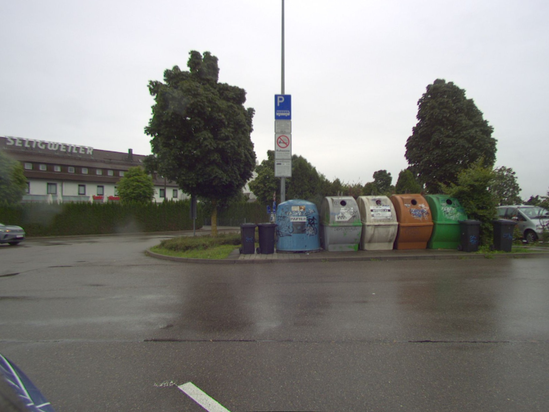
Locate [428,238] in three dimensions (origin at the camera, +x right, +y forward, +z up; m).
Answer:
(4.74, 10.38, -0.98)

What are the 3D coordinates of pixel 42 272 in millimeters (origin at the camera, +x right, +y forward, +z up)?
(-5883, 8929, -1629)

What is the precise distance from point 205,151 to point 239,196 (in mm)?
2579

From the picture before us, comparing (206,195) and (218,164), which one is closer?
(218,164)

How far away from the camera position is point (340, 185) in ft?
40.2

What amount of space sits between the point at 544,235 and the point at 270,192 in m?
20.1

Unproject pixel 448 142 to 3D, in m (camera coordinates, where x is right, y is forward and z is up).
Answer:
(7.19, 13.90, 2.53)

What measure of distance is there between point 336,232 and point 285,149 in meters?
3.64

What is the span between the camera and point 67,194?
51.0m

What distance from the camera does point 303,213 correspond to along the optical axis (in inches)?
405

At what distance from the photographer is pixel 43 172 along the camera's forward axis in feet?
162

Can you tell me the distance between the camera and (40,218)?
98.6 feet

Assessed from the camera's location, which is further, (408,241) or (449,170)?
(449,170)

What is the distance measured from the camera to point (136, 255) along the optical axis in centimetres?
1219

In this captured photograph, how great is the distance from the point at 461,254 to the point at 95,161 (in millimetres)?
59010

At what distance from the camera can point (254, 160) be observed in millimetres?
14315

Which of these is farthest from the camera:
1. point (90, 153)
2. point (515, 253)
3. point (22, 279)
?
point (90, 153)

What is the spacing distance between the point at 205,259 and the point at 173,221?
26.8m

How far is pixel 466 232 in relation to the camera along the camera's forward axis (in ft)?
32.3

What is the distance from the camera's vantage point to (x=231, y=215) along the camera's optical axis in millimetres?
42208

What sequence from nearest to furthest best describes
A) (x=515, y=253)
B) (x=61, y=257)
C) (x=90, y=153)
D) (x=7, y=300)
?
(x=515, y=253), (x=61, y=257), (x=7, y=300), (x=90, y=153)

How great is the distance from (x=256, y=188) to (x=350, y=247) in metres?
17.4

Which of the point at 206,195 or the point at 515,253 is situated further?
the point at 206,195
